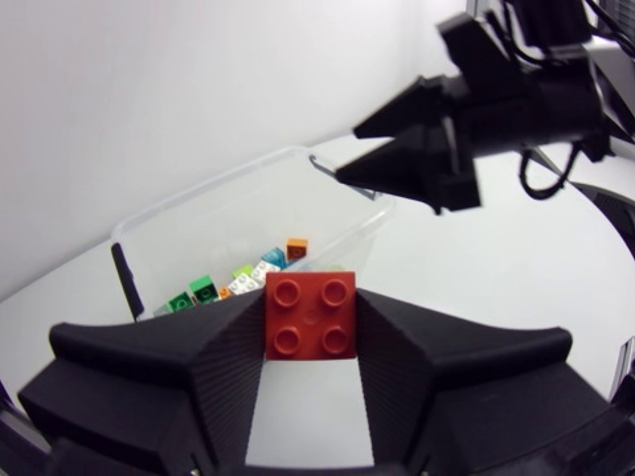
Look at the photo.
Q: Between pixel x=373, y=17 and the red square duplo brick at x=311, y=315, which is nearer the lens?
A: the red square duplo brick at x=311, y=315
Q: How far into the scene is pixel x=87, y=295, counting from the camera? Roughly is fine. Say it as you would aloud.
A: forty-two centimetres
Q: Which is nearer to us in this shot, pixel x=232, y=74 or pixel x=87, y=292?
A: pixel x=87, y=292
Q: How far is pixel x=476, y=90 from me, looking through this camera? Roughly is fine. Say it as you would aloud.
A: fifteen centimetres
